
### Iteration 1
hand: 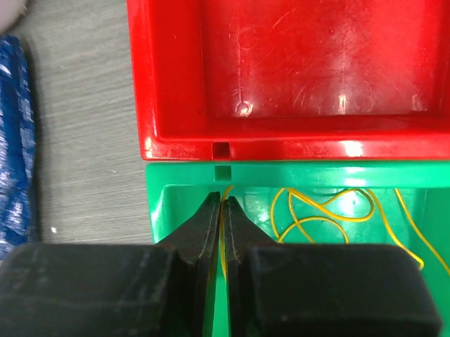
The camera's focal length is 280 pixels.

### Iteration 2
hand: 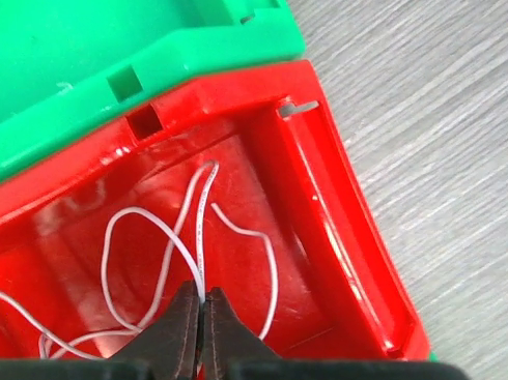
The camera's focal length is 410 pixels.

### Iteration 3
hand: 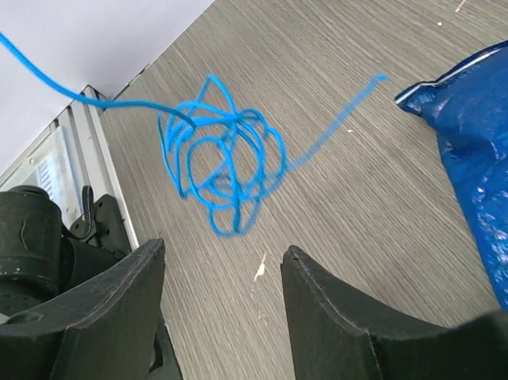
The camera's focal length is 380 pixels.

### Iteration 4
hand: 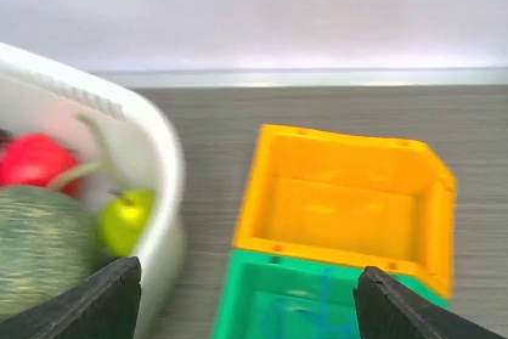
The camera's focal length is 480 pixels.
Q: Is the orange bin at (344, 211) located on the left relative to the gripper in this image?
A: No
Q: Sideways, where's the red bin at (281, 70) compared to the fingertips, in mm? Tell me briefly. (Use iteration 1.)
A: That's 37 millimetres right.
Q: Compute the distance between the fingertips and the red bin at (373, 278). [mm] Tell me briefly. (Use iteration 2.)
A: 62 millimetres from the fingertips.
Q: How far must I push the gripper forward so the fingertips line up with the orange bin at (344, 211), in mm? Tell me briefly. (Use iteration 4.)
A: 221 millimetres or so.
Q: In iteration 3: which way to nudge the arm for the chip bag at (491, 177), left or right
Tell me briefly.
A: I'd say right.
